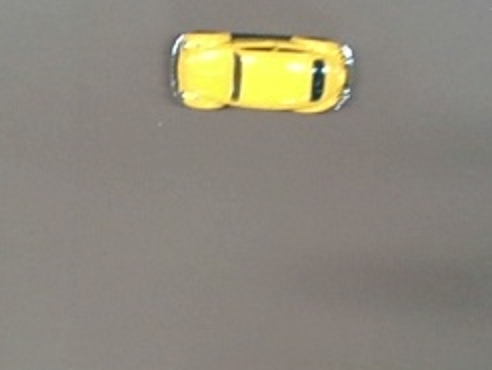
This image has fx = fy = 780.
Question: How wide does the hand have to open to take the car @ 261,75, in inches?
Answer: 1.8 inches.

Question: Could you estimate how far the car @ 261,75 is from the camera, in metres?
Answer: 0.464 metres.

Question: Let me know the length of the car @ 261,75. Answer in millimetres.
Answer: 112 millimetres.

